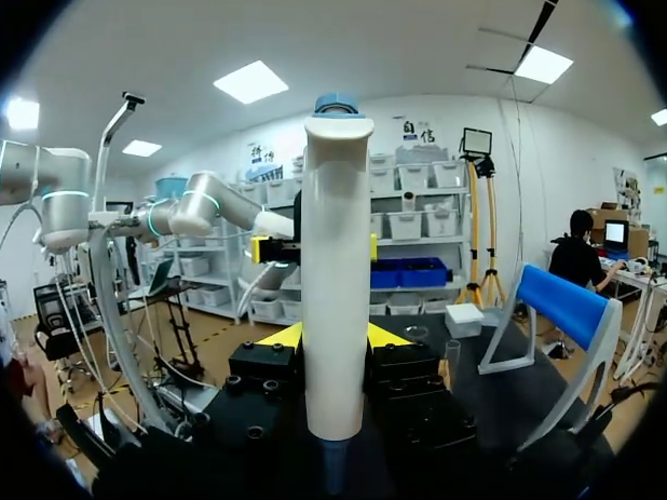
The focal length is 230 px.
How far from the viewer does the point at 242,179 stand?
289.9 cm

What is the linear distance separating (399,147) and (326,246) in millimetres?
2587

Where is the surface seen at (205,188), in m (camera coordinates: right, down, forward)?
(-0.364, -0.171, 0.557)

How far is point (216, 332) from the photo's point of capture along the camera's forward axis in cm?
228.5

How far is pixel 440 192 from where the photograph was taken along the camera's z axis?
1749mm

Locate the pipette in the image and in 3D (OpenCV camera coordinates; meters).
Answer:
(334, 282), at (0.000, 0.011, 0.076)

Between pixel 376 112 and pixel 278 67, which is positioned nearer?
pixel 278 67

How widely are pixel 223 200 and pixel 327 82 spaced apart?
6.837 feet

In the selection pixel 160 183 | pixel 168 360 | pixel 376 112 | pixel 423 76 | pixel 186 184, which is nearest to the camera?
pixel 168 360

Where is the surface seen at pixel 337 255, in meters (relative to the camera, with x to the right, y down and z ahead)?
(0.001, 0.002, 0.076)

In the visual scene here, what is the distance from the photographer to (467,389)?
368 millimetres

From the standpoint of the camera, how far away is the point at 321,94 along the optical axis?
2.170 meters

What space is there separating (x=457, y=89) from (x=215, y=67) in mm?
2563

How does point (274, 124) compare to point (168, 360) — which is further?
point (274, 124)

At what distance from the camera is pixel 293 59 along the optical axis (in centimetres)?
148.2

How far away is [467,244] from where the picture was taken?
2.124 m

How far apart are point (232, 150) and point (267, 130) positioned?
64.2cm

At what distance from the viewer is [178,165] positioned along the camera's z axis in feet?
10.864
